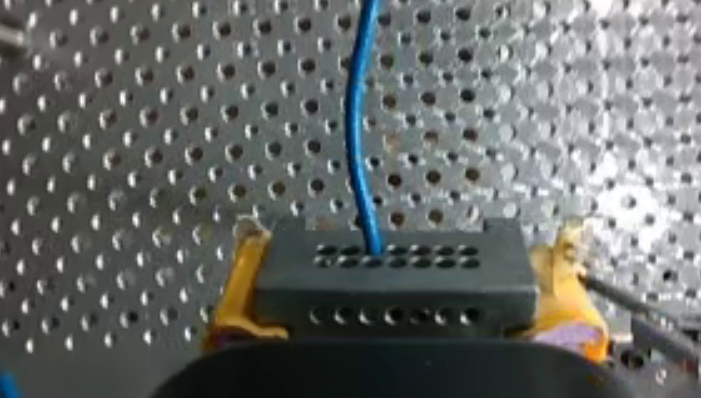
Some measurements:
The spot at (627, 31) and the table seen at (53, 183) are 298 millimetres apart.
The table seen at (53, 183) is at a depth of 389 millimetres.
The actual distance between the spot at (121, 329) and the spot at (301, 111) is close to 145 millimetres.
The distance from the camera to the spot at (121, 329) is 392 millimetres.
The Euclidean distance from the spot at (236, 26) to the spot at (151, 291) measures 141 millimetres.
